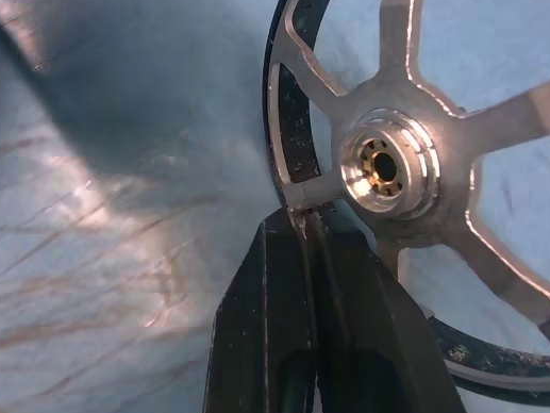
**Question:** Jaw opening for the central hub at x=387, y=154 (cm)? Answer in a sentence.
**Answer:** The estimated width of the central hub at x=387, y=154 is 1.7 centimeters.

